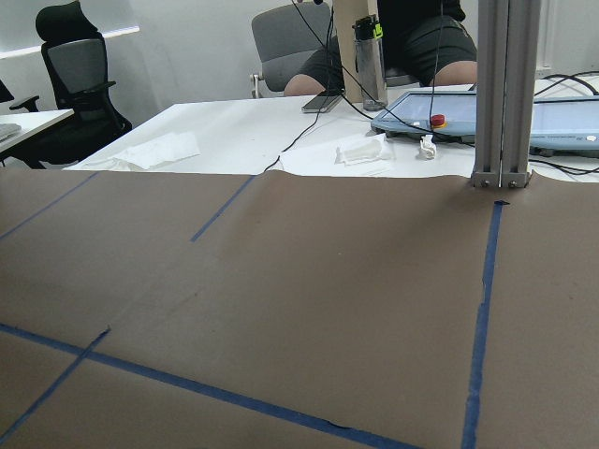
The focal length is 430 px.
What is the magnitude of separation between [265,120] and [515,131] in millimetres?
894

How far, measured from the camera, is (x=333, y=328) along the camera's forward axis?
17.35 inches

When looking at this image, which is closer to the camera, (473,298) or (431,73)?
(473,298)

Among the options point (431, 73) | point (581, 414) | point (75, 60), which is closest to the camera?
point (581, 414)

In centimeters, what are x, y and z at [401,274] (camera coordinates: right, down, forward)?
(11.4, 5.8, 48.5)

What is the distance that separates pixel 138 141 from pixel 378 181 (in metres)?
1.002

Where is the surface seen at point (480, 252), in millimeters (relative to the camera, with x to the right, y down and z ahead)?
(202, 33, 487)

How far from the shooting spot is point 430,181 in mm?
630

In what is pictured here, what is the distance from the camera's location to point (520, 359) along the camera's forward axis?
0.368 m

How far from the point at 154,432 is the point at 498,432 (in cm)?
28.7

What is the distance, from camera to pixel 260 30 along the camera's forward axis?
2429 millimetres

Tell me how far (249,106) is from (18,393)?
1.167 meters

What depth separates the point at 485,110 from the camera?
52.2 cm

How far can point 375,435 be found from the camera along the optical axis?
34.1 cm

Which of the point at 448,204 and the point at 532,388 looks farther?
the point at 448,204

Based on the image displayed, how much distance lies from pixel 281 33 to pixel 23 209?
1.914 meters

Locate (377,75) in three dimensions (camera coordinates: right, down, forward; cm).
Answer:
(20.6, -39.5, 115.6)

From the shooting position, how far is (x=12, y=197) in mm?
933

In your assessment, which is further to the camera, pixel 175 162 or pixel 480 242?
pixel 175 162

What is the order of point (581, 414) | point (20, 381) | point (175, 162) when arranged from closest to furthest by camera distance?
1. point (581, 414)
2. point (20, 381)
3. point (175, 162)

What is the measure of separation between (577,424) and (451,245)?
22.9cm

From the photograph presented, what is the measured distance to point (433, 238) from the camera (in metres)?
0.526

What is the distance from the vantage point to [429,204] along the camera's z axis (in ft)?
1.919
